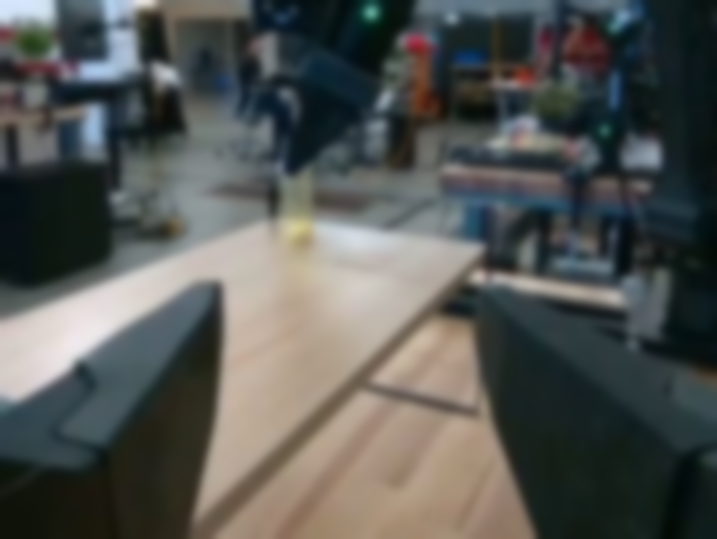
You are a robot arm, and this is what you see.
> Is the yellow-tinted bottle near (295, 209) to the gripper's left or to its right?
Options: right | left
left
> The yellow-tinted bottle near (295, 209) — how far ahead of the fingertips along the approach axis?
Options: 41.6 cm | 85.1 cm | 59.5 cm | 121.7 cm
41.6 cm
